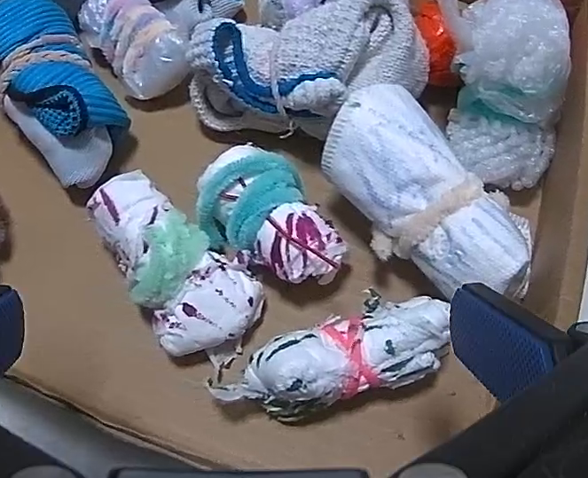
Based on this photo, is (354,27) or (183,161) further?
(183,161)

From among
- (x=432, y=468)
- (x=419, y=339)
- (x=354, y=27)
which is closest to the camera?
(x=432, y=468)

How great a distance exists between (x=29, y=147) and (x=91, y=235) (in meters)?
0.055

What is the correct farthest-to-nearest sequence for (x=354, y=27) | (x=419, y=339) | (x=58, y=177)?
(x=58, y=177) → (x=354, y=27) → (x=419, y=339)

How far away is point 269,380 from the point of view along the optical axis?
0.203m

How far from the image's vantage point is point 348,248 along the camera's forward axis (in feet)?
0.741

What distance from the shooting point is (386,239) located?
22.6 cm

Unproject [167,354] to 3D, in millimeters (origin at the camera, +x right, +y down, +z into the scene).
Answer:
(-45, 42, 233)

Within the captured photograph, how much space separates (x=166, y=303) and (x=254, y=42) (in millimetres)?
103

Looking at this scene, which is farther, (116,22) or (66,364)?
(116,22)

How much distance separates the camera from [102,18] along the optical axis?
0.268 meters

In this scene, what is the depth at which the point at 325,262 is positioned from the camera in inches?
8.68

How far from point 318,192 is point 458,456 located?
195 millimetres

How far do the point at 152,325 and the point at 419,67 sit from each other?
0.451 ft

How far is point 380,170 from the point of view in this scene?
8.54 inches

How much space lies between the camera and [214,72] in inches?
9.14

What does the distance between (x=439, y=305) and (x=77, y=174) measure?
14.2 centimetres

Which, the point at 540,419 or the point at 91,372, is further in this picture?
the point at 91,372

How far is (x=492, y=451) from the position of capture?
0.068 meters

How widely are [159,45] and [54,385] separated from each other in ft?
0.459

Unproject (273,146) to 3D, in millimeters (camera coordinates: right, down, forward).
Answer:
(-8, -37, 267)

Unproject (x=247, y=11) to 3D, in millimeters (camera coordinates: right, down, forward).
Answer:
(-21, -106, 297)

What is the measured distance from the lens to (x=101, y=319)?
9.34 inches
